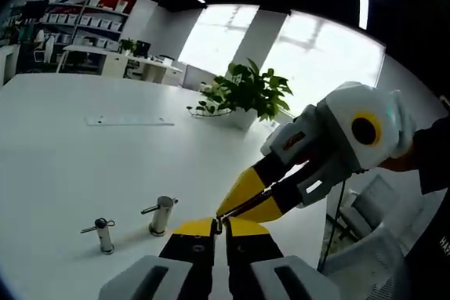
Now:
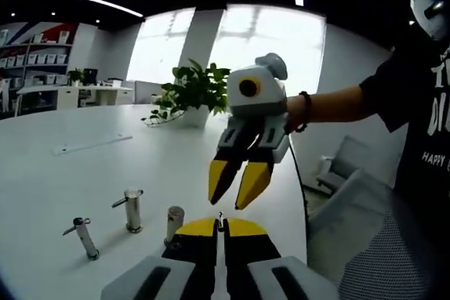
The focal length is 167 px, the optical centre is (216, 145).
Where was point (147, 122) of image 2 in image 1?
[192, 112]
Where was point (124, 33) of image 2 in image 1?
[183, 15]
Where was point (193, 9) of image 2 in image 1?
[256, 7]
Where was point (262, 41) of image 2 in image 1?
[320, 56]
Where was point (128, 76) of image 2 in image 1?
[180, 57]
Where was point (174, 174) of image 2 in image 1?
[209, 178]
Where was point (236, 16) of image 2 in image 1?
[298, 24]
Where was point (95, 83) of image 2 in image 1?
[146, 56]
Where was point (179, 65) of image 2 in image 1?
[235, 61]
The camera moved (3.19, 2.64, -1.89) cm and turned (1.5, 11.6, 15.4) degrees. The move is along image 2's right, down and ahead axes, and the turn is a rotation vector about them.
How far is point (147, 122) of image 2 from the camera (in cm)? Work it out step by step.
Same point in image 1: (192, 112)
Lens distortion: too large to triangulate
Depth: about 75.1 cm
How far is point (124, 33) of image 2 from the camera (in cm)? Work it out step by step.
Same point in image 1: (183, 15)
Lens distortion: too large to triangulate
Depth: about 364.4 cm
